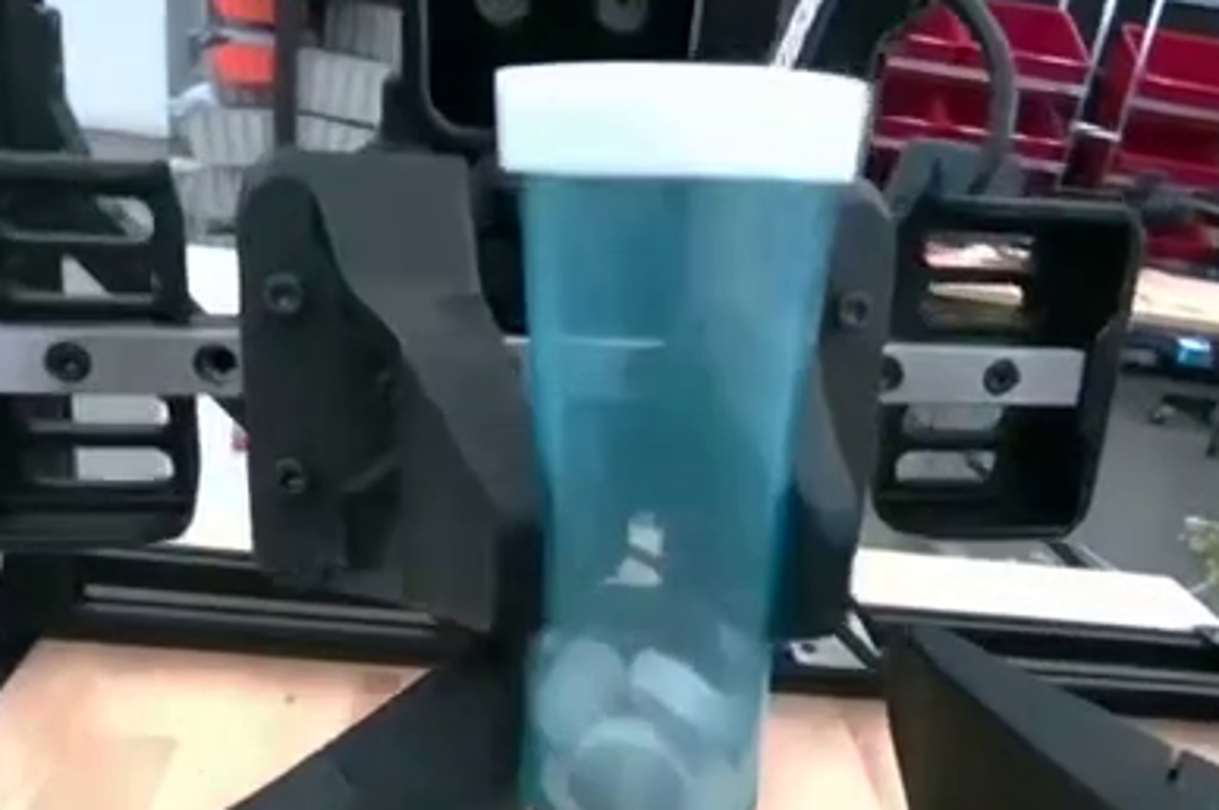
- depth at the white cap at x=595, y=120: 74 mm
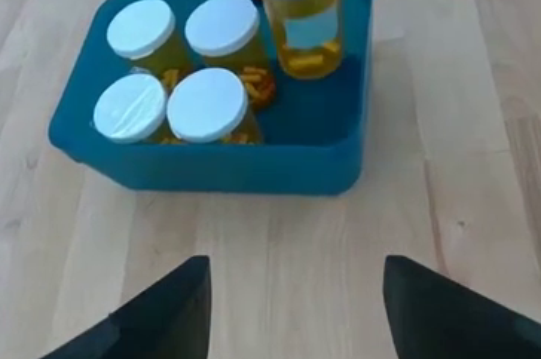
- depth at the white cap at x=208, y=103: 256 mm
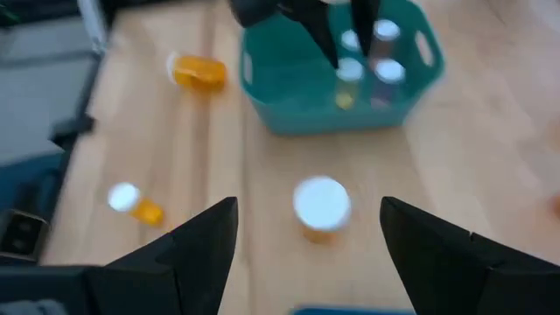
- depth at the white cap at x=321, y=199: 232 mm
